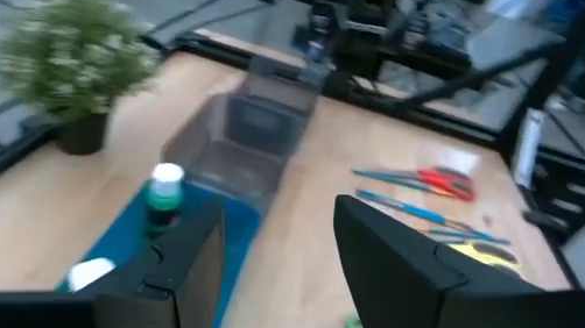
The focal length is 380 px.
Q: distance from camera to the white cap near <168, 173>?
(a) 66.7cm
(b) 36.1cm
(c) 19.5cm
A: b
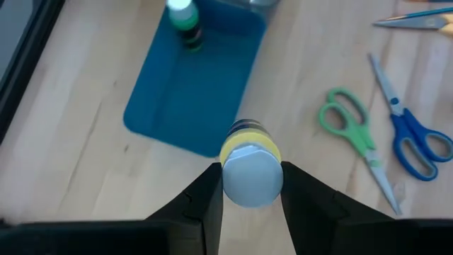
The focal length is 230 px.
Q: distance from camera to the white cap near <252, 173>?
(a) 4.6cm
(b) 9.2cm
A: b
